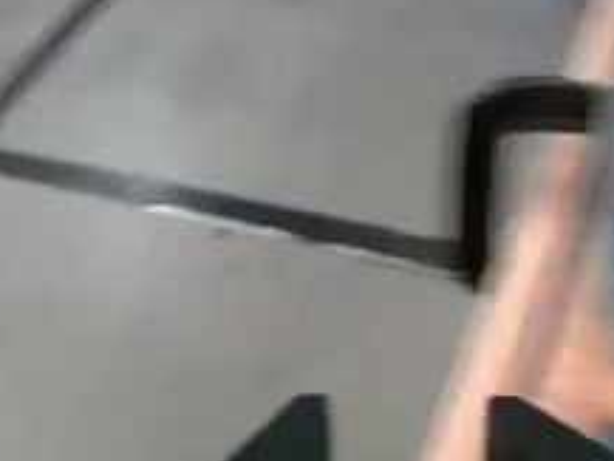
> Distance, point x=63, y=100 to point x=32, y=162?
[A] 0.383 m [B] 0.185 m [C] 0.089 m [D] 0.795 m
[B] 0.185 m
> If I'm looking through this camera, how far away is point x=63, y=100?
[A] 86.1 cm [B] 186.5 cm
[B] 186.5 cm
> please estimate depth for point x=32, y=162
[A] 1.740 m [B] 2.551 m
[A] 1.740 m
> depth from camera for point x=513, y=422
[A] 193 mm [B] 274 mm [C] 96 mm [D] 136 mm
[C] 96 mm
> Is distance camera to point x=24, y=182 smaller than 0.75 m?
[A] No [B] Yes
[A] No
